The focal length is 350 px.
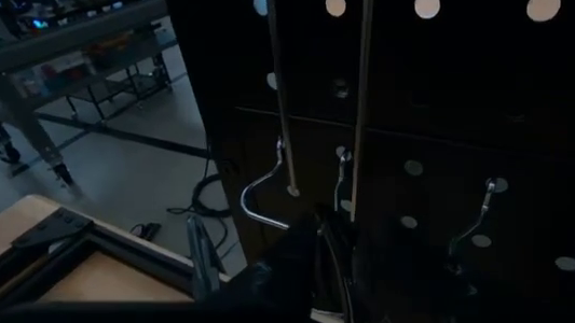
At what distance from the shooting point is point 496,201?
0.127 metres

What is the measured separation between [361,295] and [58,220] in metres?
0.394

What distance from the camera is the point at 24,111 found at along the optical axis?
66.45 inches

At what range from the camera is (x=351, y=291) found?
14.1 centimetres

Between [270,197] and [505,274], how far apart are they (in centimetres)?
12.1

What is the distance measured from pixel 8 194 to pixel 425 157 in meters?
2.140

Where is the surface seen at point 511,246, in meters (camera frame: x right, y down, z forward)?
(0.090, 0.034, 0.133)

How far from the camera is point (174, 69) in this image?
283.5 centimetres

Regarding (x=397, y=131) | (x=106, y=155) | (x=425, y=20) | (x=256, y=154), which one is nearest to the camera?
(x=425, y=20)

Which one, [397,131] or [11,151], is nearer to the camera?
[397,131]

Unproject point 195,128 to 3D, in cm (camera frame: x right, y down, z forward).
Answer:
(-54.6, -19.7, 215.1)

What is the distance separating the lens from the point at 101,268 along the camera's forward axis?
373mm

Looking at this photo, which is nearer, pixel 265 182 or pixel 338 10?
pixel 338 10

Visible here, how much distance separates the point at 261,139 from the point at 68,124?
2699 mm

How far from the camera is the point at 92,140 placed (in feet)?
7.309

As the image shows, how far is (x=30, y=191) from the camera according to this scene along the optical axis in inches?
74.31

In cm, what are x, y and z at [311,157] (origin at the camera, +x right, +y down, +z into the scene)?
(1.2, -0.2, 16.7)

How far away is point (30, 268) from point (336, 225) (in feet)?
1.204

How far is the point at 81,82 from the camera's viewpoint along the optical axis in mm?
1989

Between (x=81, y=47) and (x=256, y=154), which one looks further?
(x=81, y=47)

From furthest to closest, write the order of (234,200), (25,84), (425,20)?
(25,84)
(234,200)
(425,20)

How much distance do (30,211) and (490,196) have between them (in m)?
0.533

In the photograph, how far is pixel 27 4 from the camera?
6.877ft
